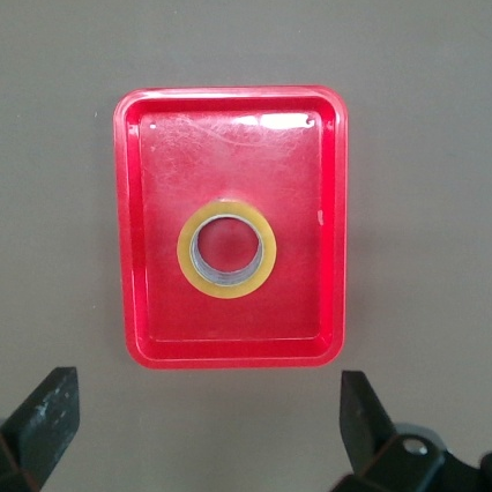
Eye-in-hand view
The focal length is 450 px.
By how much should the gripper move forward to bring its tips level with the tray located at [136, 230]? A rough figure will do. approximately 37 centimeters
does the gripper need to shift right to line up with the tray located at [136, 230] no
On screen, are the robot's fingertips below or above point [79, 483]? above
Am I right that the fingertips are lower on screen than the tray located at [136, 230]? yes
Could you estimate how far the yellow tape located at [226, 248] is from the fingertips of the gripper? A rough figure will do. approximately 39 centimeters
